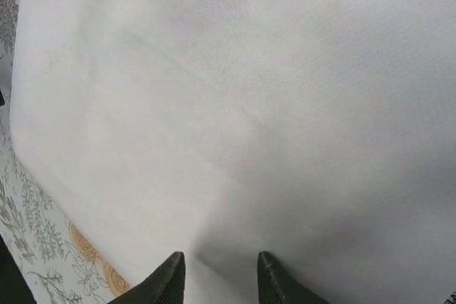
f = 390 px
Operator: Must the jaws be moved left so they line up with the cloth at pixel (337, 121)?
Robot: no
